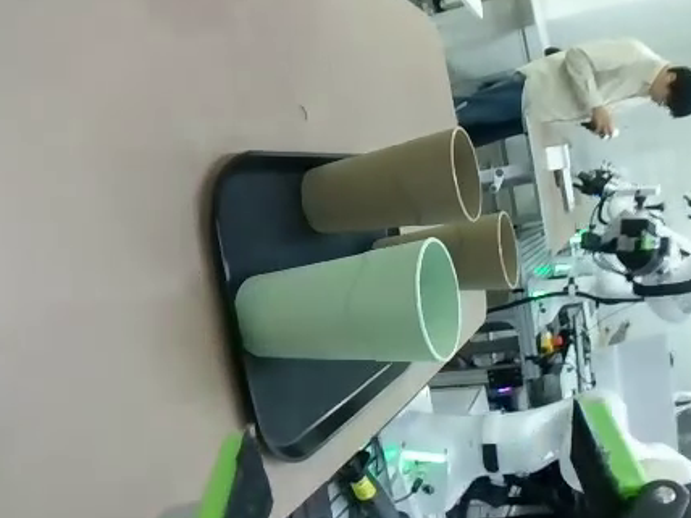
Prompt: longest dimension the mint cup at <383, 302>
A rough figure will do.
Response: ~17cm

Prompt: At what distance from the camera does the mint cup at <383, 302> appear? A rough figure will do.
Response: ~37cm

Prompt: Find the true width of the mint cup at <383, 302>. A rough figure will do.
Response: ~7cm

